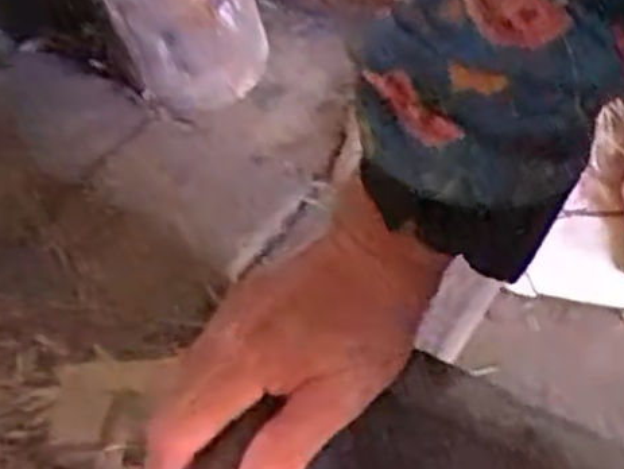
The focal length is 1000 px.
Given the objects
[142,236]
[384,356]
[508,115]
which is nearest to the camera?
[508,115]

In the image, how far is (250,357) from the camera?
14.99 inches

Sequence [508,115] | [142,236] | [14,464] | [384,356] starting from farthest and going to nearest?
[142,236], [14,464], [384,356], [508,115]

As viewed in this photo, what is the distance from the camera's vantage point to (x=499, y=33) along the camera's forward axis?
32.2 centimetres

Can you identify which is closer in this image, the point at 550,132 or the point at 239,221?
the point at 550,132

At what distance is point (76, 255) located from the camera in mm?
1348

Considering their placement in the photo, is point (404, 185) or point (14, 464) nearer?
point (404, 185)

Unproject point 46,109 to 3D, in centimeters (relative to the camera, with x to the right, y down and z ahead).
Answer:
(-38.2, -18.0, 149.1)

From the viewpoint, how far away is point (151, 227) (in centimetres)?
135.1

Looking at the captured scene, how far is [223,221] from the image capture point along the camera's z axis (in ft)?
4.517

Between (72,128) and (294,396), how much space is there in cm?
118.7

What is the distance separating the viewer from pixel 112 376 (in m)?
1.064

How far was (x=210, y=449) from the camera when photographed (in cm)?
39.1

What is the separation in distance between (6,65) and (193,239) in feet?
1.619

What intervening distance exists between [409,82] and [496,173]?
4.6 centimetres

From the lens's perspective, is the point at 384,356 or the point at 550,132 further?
the point at 384,356

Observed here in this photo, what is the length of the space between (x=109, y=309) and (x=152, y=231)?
4.80 inches

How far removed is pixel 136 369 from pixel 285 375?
718 millimetres

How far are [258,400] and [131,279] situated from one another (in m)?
1.006

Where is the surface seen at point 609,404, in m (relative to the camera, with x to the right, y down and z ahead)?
(0.364, 0.209, 1.189)

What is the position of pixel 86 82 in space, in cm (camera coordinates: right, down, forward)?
(-31.5, -21.4, 144.8)

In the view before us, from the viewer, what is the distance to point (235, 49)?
1.443 meters

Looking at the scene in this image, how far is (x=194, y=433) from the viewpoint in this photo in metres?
0.390
